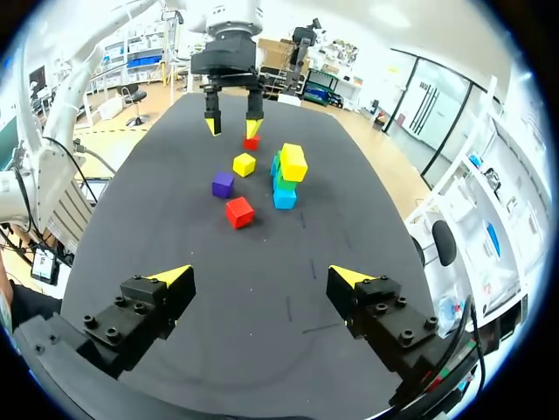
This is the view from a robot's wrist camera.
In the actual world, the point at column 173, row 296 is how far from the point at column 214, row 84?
Somewhere around 311 millimeters.
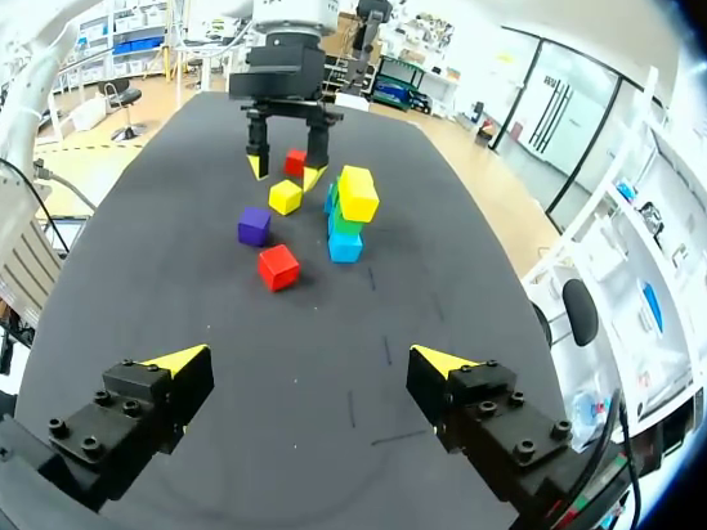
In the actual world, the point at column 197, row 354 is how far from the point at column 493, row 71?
Somewhere around 5436 millimeters.
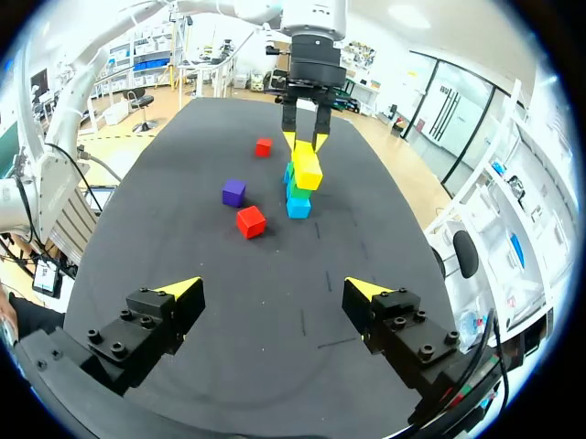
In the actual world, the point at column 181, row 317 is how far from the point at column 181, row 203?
Somewhere around 257 millimeters.
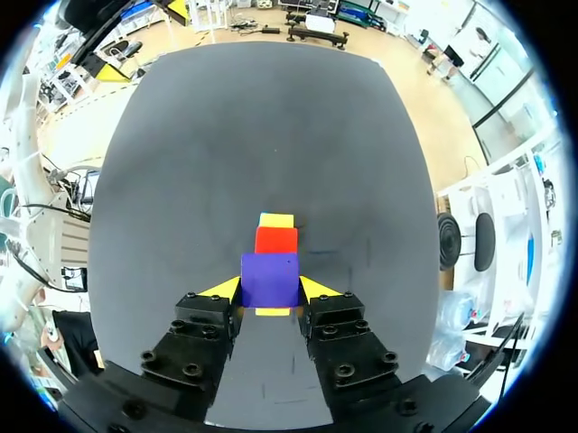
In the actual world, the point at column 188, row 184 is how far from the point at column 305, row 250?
Somewhere around 196 millimeters.
